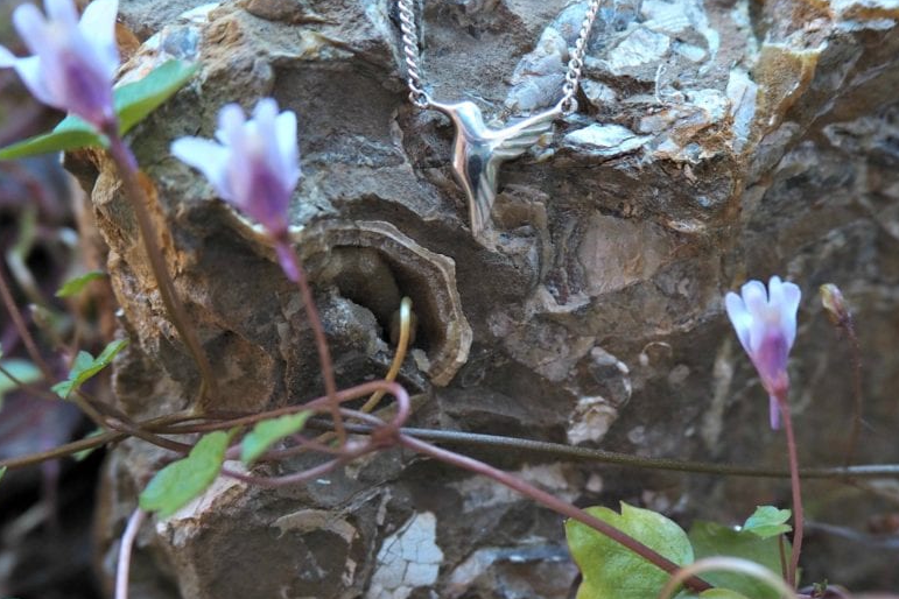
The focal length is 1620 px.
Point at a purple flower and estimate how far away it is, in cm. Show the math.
Pixel: (767, 332)
Edge pixels: (760, 282), (778, 427)
Size in pixels = √((778 - 760)² + (427 - 282)²) = 146 px
Actual size ≈ 1.5 cm
Depth = focal length × actual size / size in pixels = 1620 × 1.5 / 146 = 16.6 cm
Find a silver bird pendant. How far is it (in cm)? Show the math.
Pixel: (489, 153)
Edge pixels: (470, 230), (555, 106)
Size in pixels = √((555 - 470)² + (230 - 106)²) = 150 px
Actual size ≈ 1.6 cm
Depth = focal length × actual size / size in pixels = 1620 × 1.6 / 150 = 17.3 cm
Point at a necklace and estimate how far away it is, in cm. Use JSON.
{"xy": [465, 115], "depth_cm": 17.1}
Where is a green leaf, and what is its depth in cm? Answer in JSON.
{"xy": [124, 108], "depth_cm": 15.4}
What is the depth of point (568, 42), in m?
0.18
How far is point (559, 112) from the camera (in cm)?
17.6
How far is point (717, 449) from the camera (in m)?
0.19
